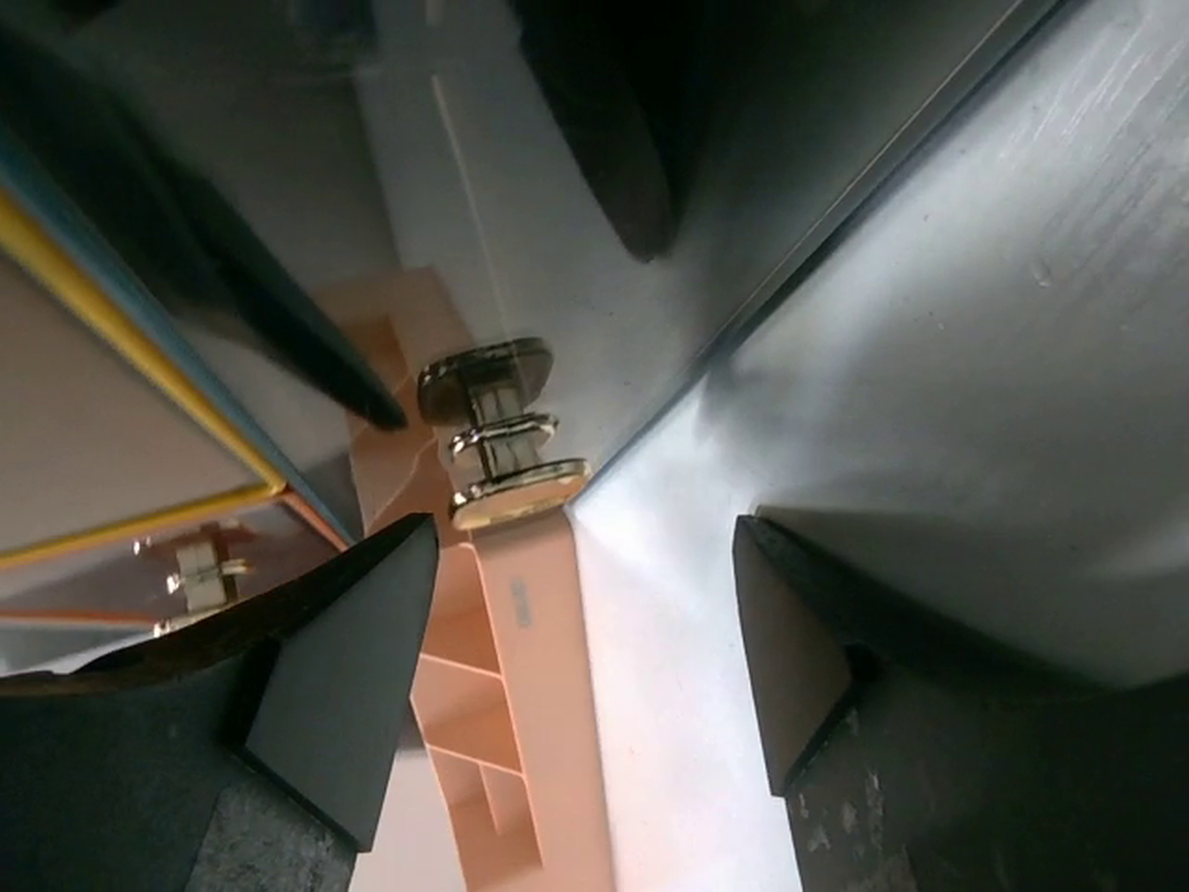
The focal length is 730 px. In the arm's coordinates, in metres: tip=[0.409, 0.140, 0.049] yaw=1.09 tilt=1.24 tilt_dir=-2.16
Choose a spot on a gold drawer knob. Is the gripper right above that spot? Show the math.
Gold drawer knob: at (493, 437)
Where the gripper would land: (734, 494)
Offset right in the image ≈ -0.005 m
Offset up in the image ≈ 0.028 m
Image right, in the arm's axes = (cos(yaw), sin(yaw)) = (cos(1.09), sin(1.09)) = (0.462, 0.887)
Image up, in the arm's axes = (-sin(yaw), cos(yaw)) = (-0.887, 0.462)
Move = offset right * image right + offset up * image up = -0.005 * (0.462, 0.887) + 0.028 * (-0.887, 0.462) = (-0.027, 0.009) m
Goal = tip + move = (0.409, 0.140) + (-0.027, 0.009) = (0.382, 0.149) m
Length of the move = sqrt((-0.027)^2 + 0.009^2) = 0.028 m
Lined up (within 0.02 m)? 0.028 >= 0.02, so no
